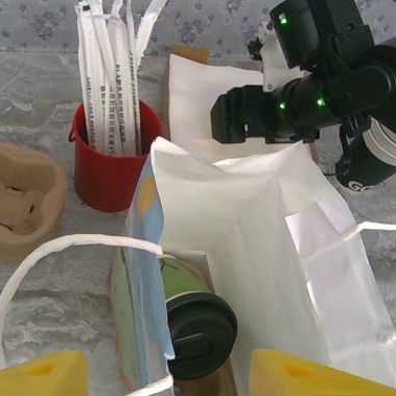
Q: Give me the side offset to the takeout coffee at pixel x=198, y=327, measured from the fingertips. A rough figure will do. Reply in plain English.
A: 26 millimeters to the right, roughly.
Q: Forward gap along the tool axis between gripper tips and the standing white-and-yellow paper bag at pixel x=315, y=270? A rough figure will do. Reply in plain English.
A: 170 millimeters ahead.
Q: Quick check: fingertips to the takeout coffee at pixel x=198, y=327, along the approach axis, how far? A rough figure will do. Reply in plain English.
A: About 204 millimeters, forward only.
